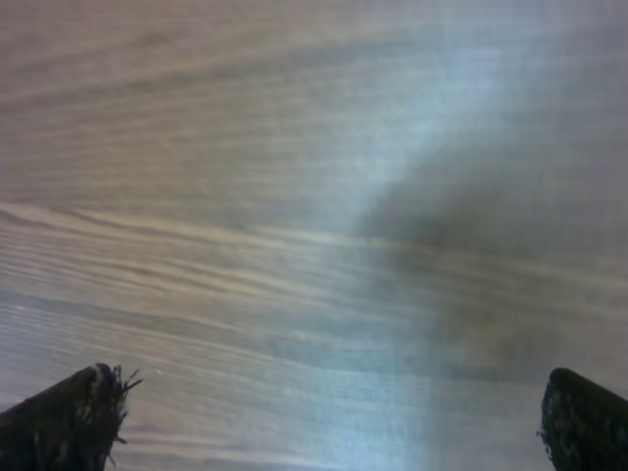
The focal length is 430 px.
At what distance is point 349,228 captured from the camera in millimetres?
260

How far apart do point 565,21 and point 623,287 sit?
14.4 centimetres

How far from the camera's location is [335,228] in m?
0.263

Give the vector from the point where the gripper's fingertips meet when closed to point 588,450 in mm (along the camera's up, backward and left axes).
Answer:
(-7, 17, -47)

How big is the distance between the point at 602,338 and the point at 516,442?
0.083 meters

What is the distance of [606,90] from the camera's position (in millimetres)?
207

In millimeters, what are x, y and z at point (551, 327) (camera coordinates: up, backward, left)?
(-53, -235, -137)

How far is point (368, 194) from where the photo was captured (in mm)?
253

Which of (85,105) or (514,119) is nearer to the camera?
(514,119)

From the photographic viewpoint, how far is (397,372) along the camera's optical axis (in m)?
0.268

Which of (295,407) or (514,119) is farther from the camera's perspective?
(295,407)

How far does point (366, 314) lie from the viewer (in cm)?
26.7

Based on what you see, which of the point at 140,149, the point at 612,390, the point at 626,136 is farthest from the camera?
the point at 140,149

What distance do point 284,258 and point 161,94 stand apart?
134mm

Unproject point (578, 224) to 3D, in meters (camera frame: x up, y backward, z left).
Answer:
(0.006, -0.222, -0.144)

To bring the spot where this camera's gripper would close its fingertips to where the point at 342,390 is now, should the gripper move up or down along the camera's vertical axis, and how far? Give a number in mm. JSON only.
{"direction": "down", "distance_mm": 69}

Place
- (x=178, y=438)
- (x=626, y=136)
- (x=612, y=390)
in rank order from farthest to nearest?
(x=178, y=438), (x=612, y=390), (x=626, y=136)

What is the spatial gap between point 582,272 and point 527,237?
0.035 meters

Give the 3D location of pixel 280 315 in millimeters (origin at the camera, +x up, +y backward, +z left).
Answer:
(-54, -285, 22)

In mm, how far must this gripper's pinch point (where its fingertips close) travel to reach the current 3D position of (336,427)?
216

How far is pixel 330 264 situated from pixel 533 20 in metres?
0.175

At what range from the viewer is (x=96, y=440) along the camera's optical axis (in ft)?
0.276

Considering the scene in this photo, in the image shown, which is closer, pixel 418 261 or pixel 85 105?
pixel 418 261

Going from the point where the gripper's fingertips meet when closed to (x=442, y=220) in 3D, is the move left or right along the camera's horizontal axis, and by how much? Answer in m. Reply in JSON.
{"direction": "right", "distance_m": 0.070}

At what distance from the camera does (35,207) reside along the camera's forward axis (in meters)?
0.329

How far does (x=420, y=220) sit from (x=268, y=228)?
3.79 inches

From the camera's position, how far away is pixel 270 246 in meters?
0.278
